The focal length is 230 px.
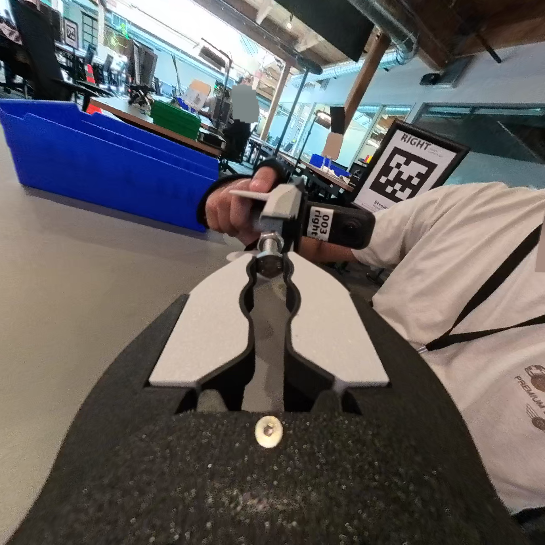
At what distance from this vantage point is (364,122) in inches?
190.26

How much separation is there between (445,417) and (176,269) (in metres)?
0.316

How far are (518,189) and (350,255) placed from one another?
0.899 ft

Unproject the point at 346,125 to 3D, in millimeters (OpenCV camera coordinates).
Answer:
(1253, -2499, 3876)

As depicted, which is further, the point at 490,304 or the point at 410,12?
the point at 410,12

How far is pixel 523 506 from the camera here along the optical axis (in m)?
0.288

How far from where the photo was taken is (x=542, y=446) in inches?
10.25

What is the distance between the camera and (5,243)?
24.0 cm

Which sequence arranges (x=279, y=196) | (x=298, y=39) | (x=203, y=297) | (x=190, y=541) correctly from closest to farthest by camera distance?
(x=190, y=541) < (x=203, y=297) < (x=279, y=196) < (x=298, y=39)

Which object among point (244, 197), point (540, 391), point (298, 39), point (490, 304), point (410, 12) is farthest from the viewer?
point (298, 39)

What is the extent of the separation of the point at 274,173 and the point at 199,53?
9.086 feet

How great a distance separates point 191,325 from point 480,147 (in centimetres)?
481.0

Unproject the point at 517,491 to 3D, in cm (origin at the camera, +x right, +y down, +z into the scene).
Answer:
(30.3, 27.1, 28.2)

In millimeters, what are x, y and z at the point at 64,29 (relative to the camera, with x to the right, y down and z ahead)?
(-2725, -3184, 3001)

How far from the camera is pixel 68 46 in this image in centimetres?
315.7

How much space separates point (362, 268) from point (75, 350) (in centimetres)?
315.2

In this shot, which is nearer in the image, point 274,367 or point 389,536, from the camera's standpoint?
point 389,536

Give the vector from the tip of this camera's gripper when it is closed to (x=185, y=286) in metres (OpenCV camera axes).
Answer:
(-0.111, 0.028, 0.150)

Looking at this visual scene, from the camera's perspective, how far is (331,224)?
0.281 meters

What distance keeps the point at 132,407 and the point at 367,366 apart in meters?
0.064

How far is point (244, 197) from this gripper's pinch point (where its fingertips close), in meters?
0.108

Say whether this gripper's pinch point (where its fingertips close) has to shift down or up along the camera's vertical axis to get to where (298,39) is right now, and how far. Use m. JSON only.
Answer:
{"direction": "up", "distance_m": 5.081}

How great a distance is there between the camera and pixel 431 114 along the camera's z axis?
3870 mm

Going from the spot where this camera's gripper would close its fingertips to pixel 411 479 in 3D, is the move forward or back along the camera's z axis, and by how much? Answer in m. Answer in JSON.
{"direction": "back", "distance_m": 0.101}

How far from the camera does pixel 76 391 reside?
16.1 cm

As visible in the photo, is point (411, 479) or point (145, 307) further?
point (145, 307)

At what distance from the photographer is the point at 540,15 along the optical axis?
103.35 inches
